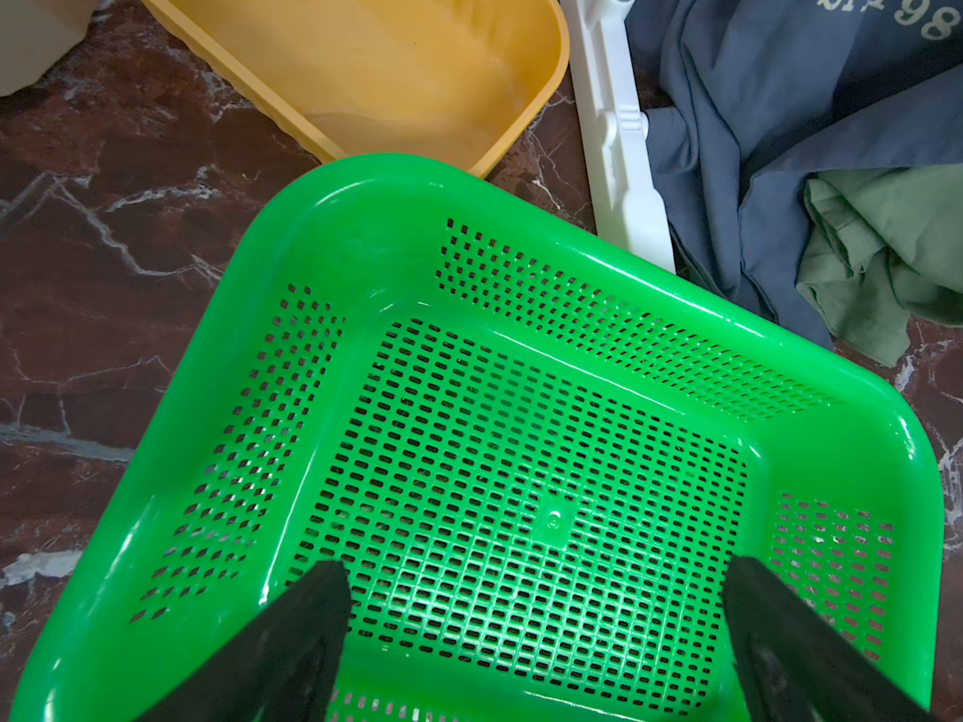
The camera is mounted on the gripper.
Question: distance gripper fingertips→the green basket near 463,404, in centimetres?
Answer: 17.5 cm

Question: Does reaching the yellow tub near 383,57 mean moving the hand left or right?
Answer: left

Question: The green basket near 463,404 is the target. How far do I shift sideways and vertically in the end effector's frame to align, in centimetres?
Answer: 4.4 cm to the left and 6.4 cm down

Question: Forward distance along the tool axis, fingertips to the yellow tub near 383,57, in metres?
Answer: 0.272 m

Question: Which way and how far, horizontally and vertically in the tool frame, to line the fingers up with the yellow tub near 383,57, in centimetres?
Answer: 10.1 cm to the left and 11.8 cm up

